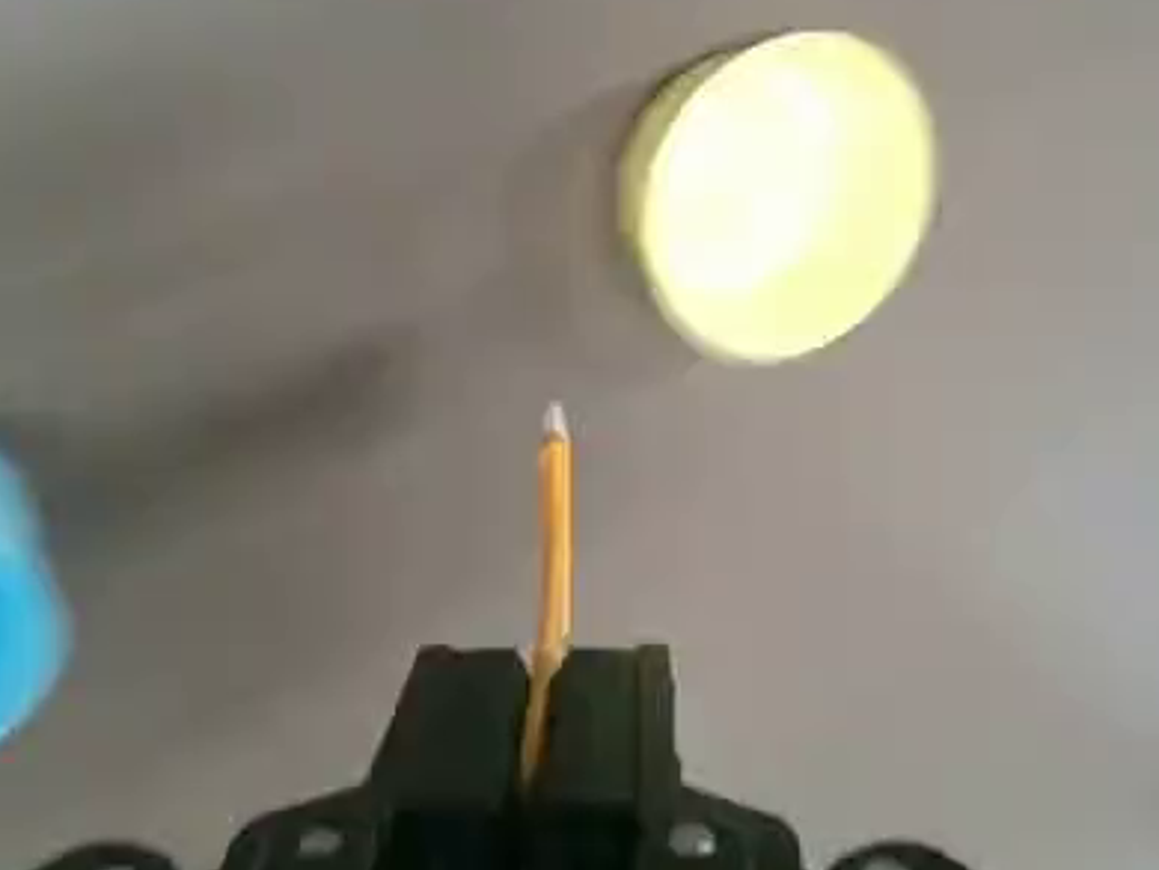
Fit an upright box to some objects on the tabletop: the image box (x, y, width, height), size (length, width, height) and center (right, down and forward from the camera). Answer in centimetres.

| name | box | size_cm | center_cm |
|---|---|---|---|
| yellow cup | [621, 30, 315, 332] | [12.0, 11.6, 4.3] | [6.8, -9.0, 42.5] |

